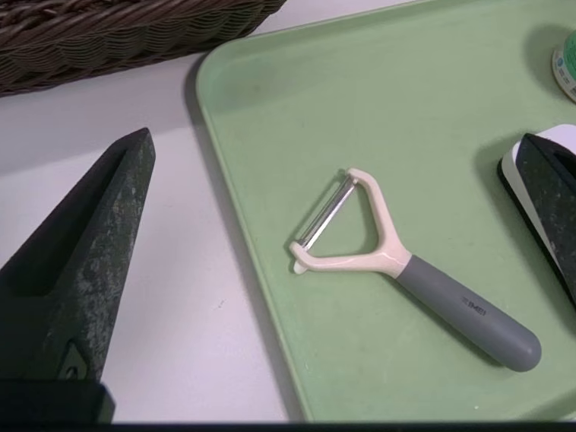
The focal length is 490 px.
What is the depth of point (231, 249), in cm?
27.4
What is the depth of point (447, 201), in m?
0.302
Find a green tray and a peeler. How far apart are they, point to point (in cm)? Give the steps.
Green tray: at (399, 92), depth ≈ 32.7 cm
Peeler: at (500, 335), depth ≈ 25.5 cm
Gap in the image plane ≈ 14.2 cm
Depth gap = 32.7 - 25.5 = 7.2 cm
Distance = √(gap in the image plane² + depth gap²) = √(14.2² + 7.2²) = 15.9 cm
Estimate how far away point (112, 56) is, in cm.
28.3
